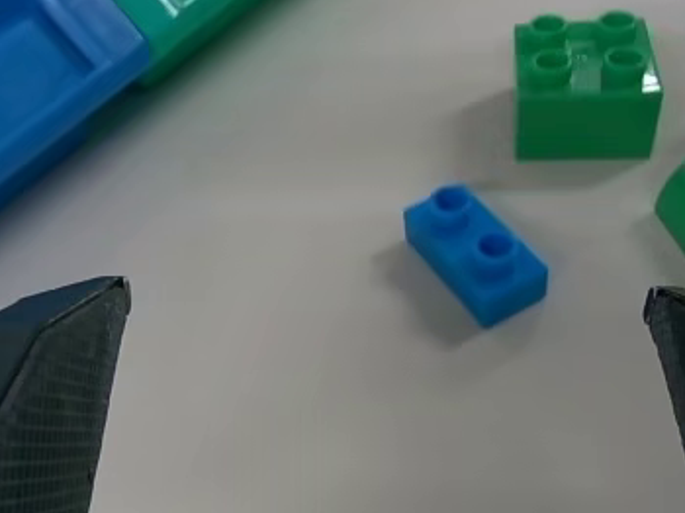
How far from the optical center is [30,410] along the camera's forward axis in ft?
0.23

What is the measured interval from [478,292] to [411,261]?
0.02m

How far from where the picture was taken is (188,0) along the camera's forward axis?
20.4 centimetres

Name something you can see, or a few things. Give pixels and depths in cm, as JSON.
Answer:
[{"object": "blue block", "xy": [474, 257], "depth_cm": 15.2}]

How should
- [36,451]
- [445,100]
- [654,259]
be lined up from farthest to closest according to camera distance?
[445,100], [654,259], [36,451]

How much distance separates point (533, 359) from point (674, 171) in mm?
64

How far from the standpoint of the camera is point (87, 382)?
8.5 centimetres

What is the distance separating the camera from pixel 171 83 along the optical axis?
0.23m

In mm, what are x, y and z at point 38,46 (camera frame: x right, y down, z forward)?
(-72, -50, 181)

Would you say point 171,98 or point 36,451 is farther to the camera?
point 171,98

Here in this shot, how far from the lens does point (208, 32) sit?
0.787ft

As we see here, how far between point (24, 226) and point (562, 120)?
0.14m

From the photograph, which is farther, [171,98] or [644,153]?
[171,98]

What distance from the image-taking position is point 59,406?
76mm

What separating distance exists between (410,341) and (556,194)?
0.05 meters

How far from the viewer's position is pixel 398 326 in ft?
0.51

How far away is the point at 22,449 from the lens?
0.221ft

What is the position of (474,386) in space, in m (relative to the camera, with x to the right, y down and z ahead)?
(0.024, 0.024, 0.142)
